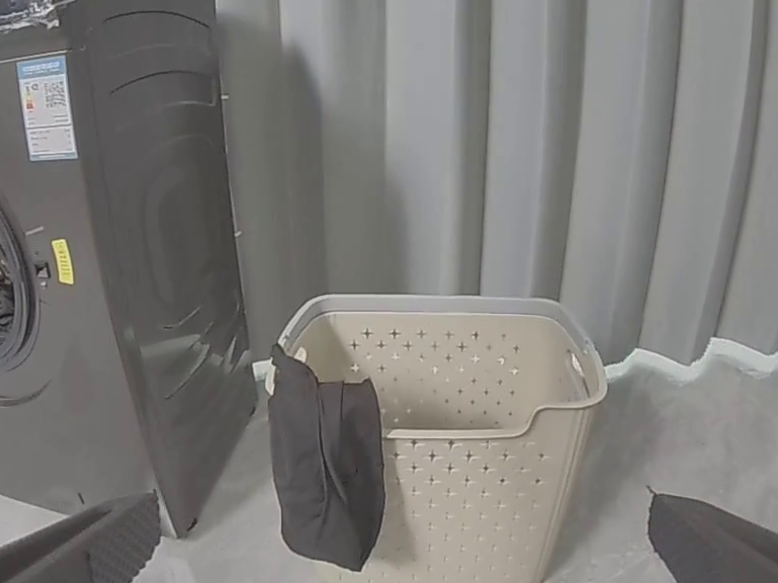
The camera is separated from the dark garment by 50.1 cm.
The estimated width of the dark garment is 11.5 cm.
